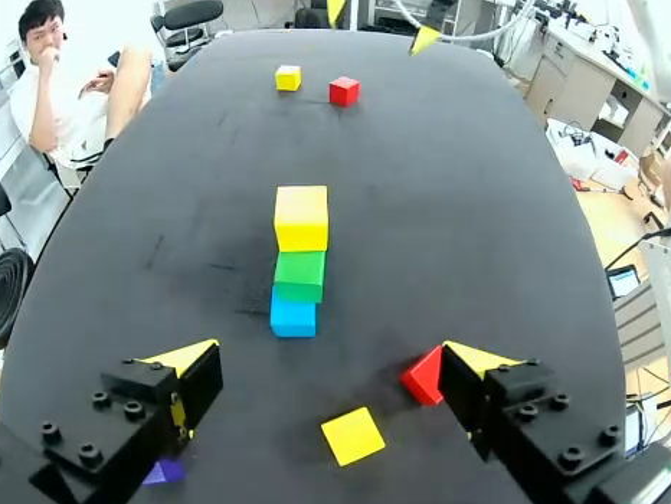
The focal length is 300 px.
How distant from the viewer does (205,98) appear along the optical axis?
0.40 meters

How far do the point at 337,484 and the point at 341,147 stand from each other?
1.098 ft

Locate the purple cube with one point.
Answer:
[160,471]

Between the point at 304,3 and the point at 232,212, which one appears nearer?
the point at 232,212

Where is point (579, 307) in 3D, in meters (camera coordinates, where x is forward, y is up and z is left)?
(0.238, -0.062, -0.256)

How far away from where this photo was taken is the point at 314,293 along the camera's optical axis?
191 mm

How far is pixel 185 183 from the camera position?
1.003ft

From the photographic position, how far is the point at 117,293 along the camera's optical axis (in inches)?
9.16

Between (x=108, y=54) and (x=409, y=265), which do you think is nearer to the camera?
(x=409, y=265)

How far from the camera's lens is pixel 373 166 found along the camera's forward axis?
326mm

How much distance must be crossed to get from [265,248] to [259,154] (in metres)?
0.13

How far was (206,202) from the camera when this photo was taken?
0.29 meters

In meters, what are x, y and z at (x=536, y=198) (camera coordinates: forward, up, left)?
(0.314, 0.064, -0.251)

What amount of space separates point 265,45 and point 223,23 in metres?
2.42

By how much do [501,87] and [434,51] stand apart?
174 mm

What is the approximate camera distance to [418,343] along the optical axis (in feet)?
0.74

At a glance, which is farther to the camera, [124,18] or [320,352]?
[124,18]

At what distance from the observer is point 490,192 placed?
1.027ft
